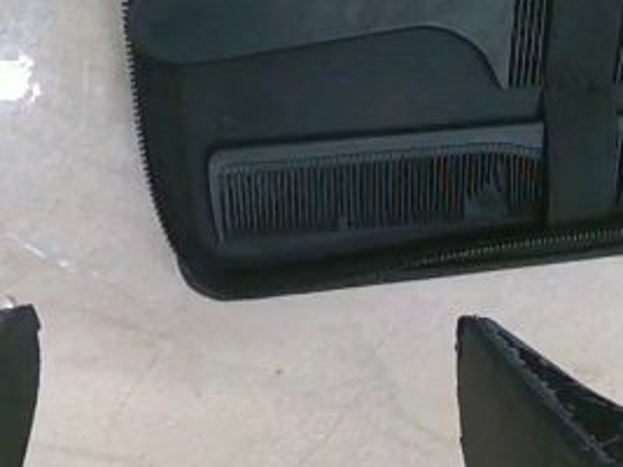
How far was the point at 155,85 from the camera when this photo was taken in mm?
219

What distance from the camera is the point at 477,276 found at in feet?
0.878

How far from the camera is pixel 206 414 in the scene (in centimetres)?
27.5

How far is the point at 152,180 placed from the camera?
0.755 feet

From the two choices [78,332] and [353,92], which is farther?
[78,332]

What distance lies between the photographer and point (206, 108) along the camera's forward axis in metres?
0.226

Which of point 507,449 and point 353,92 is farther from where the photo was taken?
point 353,92

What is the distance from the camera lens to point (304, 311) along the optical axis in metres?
0.265

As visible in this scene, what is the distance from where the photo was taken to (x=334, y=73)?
0.227 meters

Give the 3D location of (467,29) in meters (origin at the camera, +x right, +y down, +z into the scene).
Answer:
(0.039, -0.051, 0.225)

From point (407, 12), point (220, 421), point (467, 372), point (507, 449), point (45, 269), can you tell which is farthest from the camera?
point (220, 421)

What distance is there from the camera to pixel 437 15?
22.2 cm

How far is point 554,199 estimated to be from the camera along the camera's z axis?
0.248 metres

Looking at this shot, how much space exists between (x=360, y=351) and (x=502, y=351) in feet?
0.496

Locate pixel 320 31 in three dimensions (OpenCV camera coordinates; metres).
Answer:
(0.002, -0.049, 0.220)

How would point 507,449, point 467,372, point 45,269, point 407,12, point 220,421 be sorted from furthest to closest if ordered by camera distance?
point 220,421, point 45,269, point 407,12, point 467,372, point 507,449

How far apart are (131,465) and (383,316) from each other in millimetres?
89

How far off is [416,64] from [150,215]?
8.1 cm

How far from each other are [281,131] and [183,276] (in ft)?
0.154

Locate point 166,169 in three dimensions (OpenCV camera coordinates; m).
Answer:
(-0.037, -0.016, 0.230)

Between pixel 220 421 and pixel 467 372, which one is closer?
pixel 467 372

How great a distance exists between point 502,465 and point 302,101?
0.425 ft

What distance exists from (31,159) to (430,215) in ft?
0.350
